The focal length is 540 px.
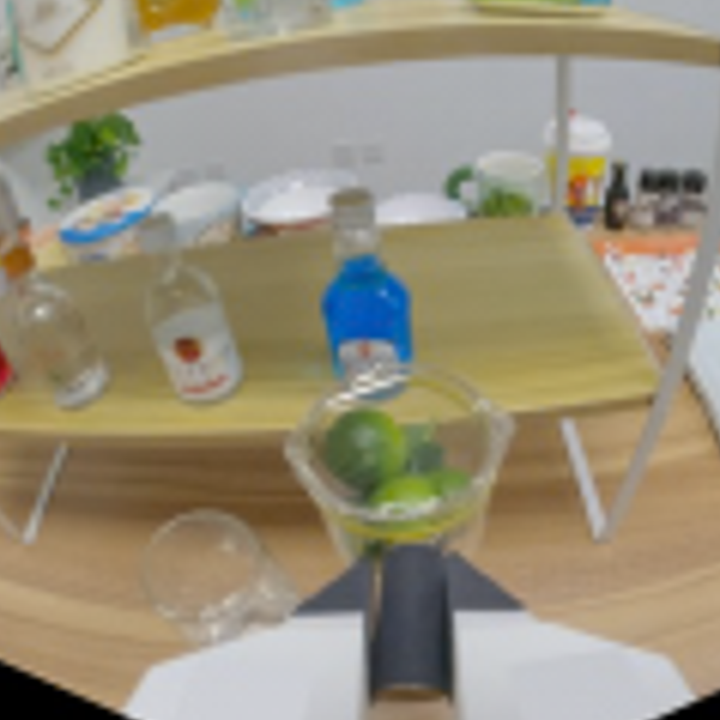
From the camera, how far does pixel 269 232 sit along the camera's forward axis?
1.997 ft

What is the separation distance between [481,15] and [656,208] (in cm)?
60.0

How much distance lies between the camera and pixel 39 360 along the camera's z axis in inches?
9.86

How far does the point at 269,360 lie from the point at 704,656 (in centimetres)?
34.4

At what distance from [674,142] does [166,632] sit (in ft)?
7.894

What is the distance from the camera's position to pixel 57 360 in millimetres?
252

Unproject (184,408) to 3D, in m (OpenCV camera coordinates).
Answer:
(-0.093, 0.027, 0.270)

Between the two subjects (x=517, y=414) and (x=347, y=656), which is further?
(x=517, y=414)

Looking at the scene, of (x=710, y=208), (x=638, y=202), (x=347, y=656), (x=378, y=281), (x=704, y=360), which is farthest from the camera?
(x=638, y=202)

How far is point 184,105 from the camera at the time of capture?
1844 mm

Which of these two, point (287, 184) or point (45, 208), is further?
point (45, 208)

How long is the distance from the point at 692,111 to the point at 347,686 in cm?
244.3

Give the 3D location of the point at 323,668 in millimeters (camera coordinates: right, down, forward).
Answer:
(-7, 53, 79)

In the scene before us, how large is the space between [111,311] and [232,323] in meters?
0.106

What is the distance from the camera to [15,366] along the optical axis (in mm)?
319

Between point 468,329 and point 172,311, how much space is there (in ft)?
0.518

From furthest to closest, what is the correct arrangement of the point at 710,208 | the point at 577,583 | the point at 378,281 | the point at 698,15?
the point at 698,15 → the point at 577,583 → the point at 378,281 → the point at 710,208

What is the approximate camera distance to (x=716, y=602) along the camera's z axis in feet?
0.910

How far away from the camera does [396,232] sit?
1.250ft

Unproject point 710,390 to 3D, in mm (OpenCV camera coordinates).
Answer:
(310, 35, 396)

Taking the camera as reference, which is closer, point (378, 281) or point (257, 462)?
point (378, 281)

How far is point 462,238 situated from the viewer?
36.5 cm

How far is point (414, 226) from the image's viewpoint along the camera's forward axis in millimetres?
385
